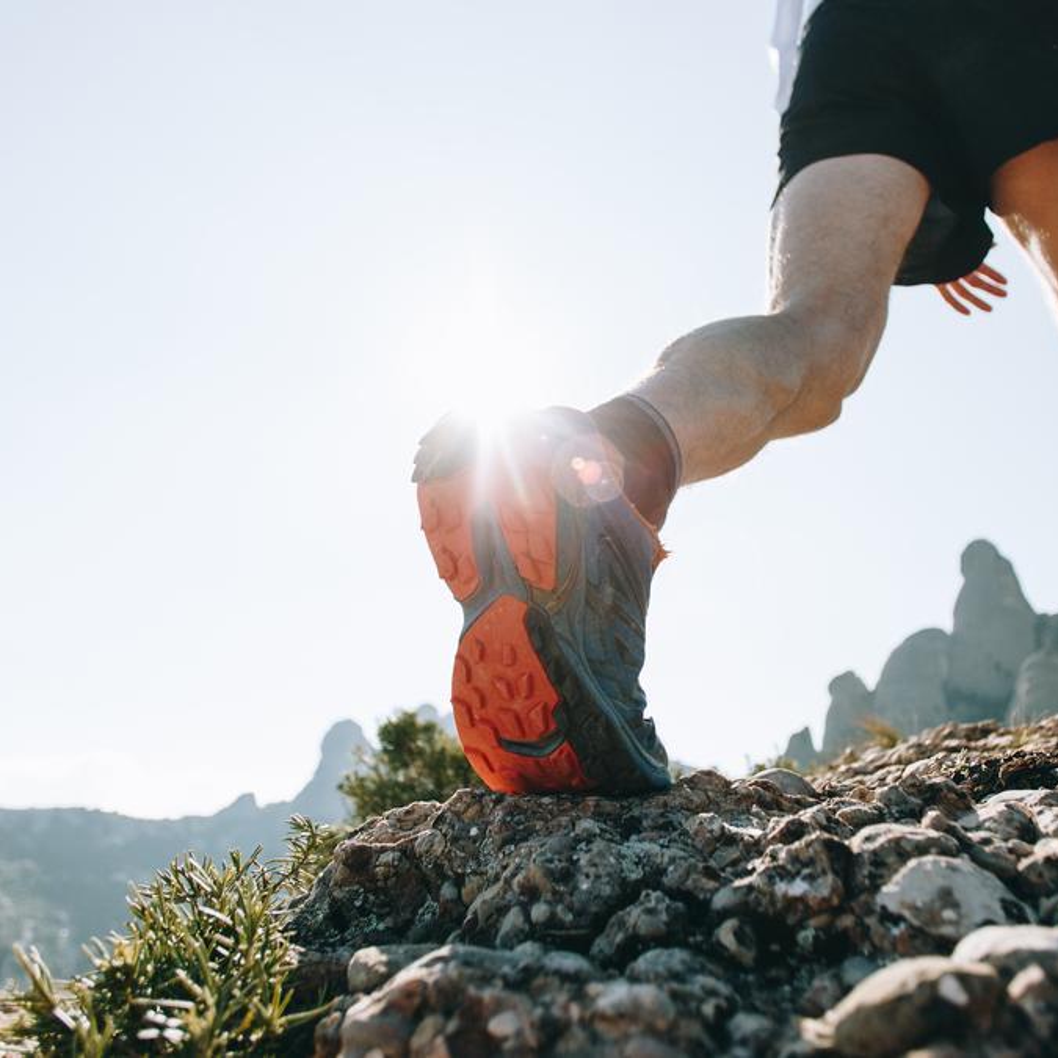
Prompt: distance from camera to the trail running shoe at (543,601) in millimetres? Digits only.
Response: 780

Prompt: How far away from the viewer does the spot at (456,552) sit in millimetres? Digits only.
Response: 785

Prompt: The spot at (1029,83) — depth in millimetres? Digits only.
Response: 1099

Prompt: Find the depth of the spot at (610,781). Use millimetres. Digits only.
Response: 812

